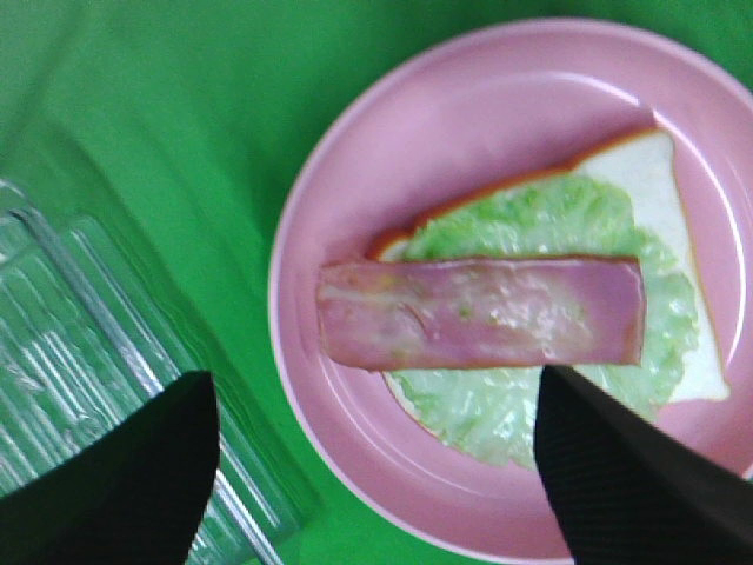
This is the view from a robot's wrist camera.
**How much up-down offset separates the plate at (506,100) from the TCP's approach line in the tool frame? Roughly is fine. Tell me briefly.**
That's 5 cm up, gripper frame.

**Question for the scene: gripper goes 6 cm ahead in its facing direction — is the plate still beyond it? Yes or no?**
yes

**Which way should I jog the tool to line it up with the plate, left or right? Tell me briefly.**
The answer is right.

